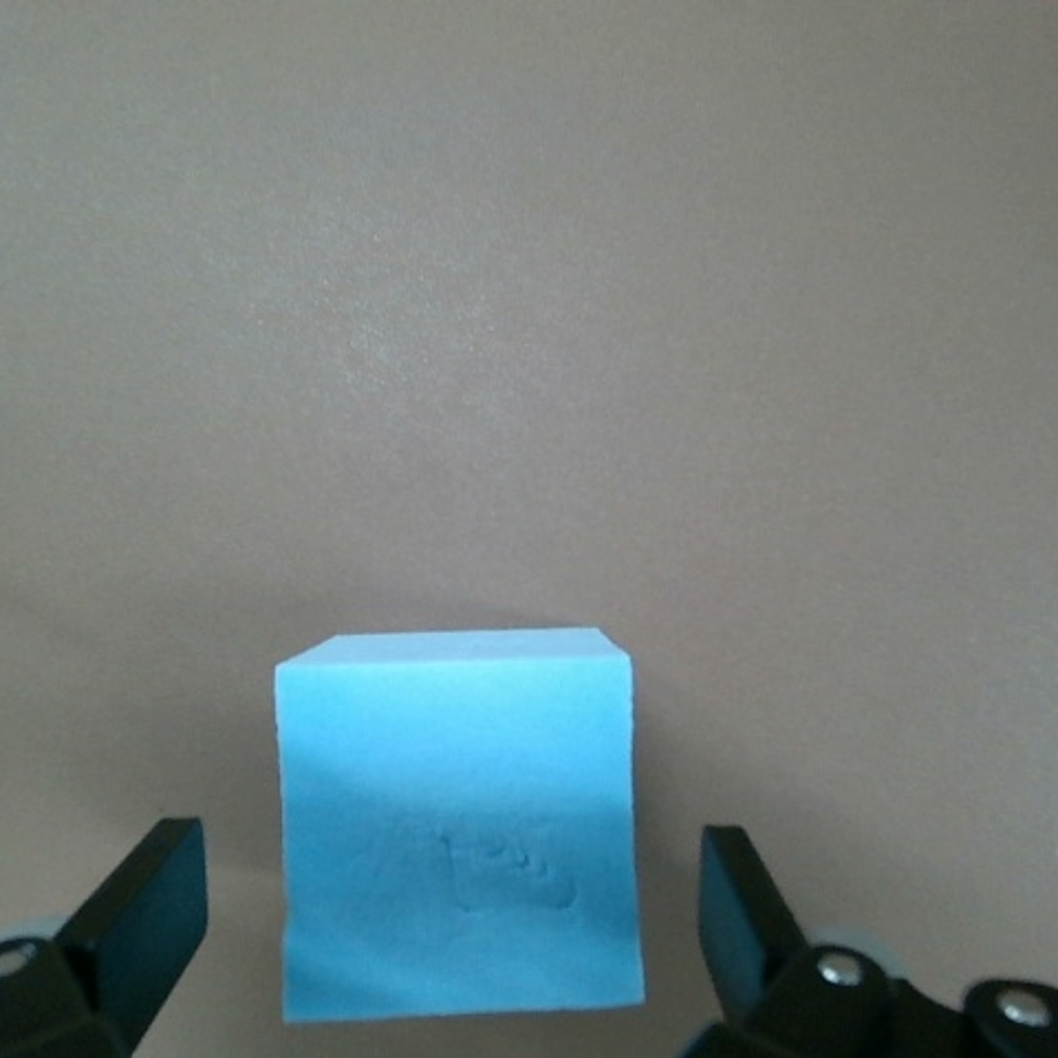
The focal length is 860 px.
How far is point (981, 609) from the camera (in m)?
0.204
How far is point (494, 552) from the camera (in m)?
0.201
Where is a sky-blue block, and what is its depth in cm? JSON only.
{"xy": [459, 776], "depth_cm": 14.6}
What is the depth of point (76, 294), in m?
0.202
